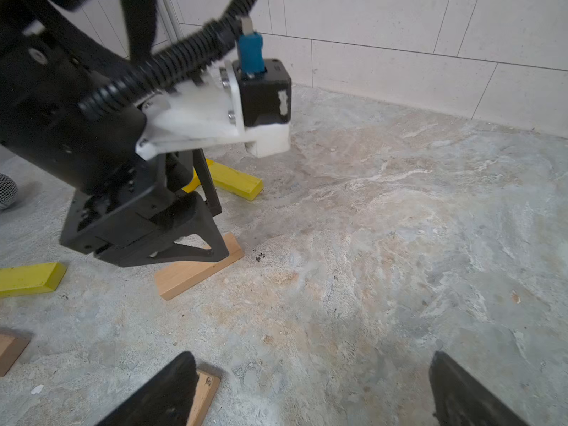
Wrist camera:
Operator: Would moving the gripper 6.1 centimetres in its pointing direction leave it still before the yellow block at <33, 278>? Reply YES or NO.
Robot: YES
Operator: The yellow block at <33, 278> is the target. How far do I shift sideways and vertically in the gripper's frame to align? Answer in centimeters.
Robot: 30.2 left, 7.6 down
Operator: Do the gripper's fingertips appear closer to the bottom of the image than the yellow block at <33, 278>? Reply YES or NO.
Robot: YES
